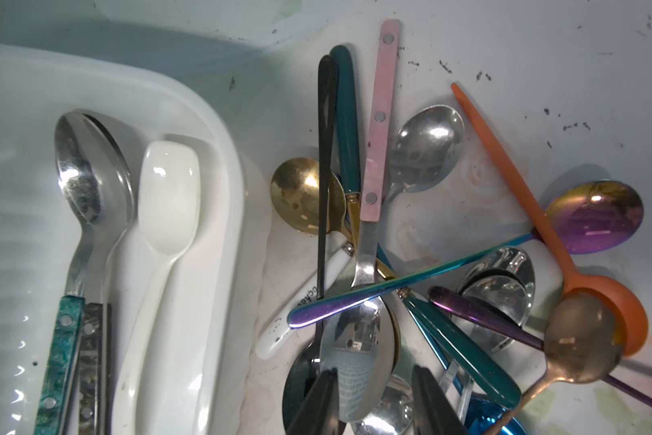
> State the lateral offset of the pink-handled spoon @ [380, 120] with respect to the gripper tips. In mm, please. Positive means right.
7
> The pink-handled spoon @ [380, 120]: how far in front of the fingers, along the direction the hand points in mm?
112
